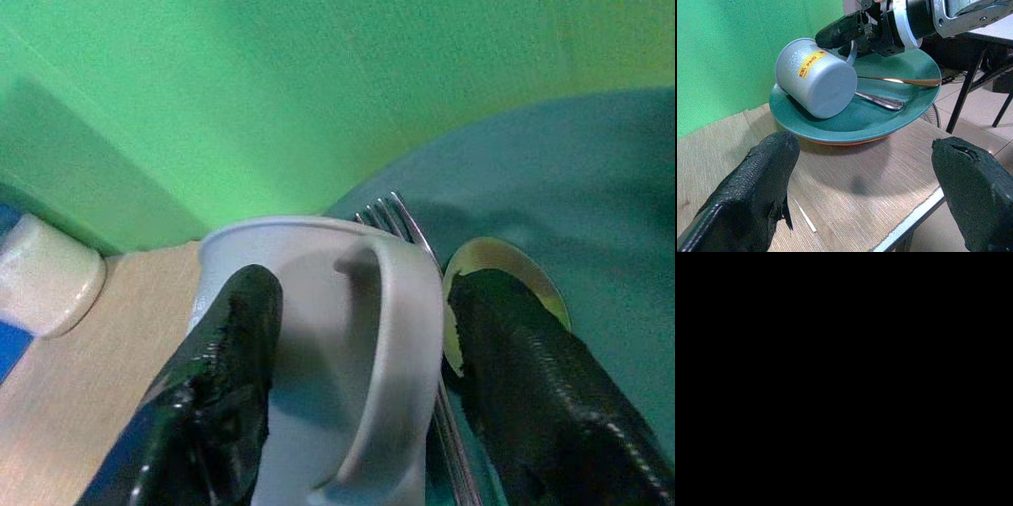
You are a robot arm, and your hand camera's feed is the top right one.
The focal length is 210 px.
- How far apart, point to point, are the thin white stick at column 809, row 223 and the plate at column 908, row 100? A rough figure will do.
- The distance is about 18 centimeters.
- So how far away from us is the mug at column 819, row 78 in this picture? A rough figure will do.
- Approximately 23 centimeters.
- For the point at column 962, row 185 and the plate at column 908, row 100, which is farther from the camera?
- That would be the plate at column 908, row 100.
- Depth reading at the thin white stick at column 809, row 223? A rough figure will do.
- Depth: 22 centimeters.
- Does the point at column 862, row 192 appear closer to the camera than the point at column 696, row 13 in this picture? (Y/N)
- Y
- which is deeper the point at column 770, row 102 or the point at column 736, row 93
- That's the point at column 736, row 93.
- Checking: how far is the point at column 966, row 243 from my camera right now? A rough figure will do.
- It's about 7 centimeters away.
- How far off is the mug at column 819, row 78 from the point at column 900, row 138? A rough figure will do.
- Best guess: 15 centimeters.
